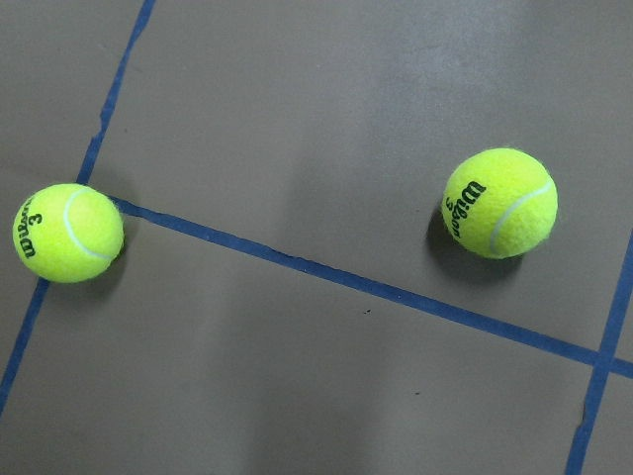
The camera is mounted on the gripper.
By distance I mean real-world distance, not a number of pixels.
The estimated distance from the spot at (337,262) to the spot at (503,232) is 11.7 centimeters.
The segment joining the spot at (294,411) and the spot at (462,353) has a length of 12.4 centimeters.
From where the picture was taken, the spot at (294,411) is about 32.4 centimeters away.
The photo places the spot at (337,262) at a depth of 33.1 centimeters.
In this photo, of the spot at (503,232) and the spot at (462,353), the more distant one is the spot at (462,353).
